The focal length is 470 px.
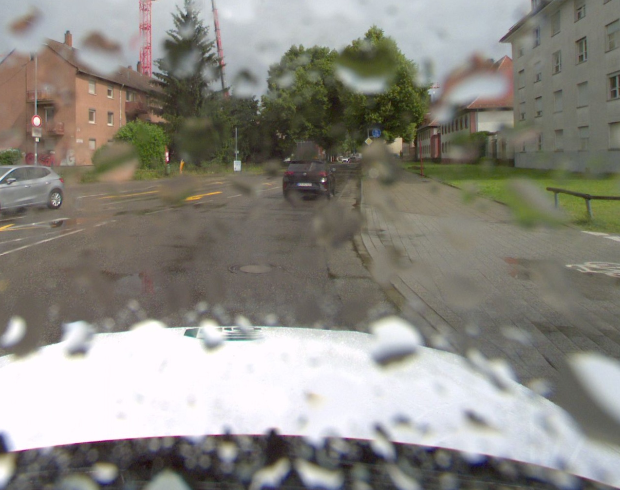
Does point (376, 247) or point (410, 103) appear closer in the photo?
point (376, 247)

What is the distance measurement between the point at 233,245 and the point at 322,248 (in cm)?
156

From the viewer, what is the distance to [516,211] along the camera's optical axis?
13900 millimetres

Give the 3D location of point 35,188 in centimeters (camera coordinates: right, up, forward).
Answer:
(-826, 151, 1291)

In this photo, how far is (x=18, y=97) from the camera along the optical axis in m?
37.2

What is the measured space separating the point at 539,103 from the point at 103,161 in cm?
3513

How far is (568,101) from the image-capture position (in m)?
34.4

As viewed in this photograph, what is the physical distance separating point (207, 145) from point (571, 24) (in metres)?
30.4

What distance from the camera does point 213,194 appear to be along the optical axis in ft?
66.3

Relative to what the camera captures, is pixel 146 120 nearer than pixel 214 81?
No

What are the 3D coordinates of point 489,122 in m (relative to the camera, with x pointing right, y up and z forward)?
(21.32, 15.08, 61.77)

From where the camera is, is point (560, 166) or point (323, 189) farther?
point (560, 166)

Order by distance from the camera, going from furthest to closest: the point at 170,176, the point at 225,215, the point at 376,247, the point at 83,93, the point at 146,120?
the point at 146,120 → the point at 83,93 → the point at 170,176 → the point at 225,215 → the point at 376,247

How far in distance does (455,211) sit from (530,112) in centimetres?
3216

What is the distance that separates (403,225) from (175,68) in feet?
133

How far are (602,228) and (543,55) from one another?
32323 mm

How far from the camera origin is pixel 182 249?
7.76 metres

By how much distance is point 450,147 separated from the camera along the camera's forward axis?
78266mm

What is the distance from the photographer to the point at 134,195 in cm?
1940

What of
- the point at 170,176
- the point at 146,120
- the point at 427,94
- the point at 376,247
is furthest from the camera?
the point at 146,120

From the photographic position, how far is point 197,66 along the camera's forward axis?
45234 mm

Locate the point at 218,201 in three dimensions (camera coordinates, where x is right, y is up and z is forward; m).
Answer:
(-3.33, 1.46, 16.56)

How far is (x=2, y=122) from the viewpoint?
37.6 metres
